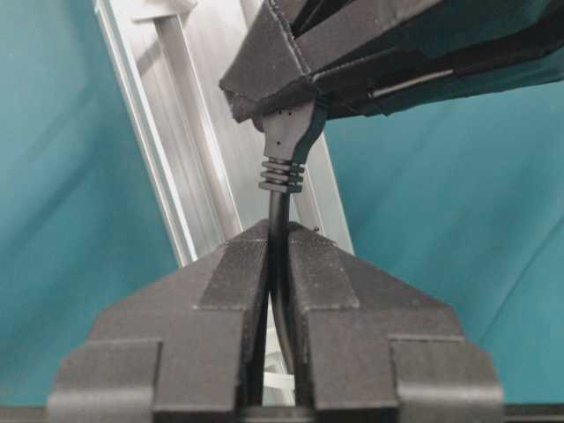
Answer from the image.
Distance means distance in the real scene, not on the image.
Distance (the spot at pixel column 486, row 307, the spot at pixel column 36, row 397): 20.6cm
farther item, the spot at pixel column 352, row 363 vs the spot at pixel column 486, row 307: the spot at pixel column 486, row 307
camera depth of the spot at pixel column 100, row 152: 20.0cm
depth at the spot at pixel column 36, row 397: 20.1cm
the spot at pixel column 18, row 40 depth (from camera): 18.6cm
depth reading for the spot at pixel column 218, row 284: 10.5cm
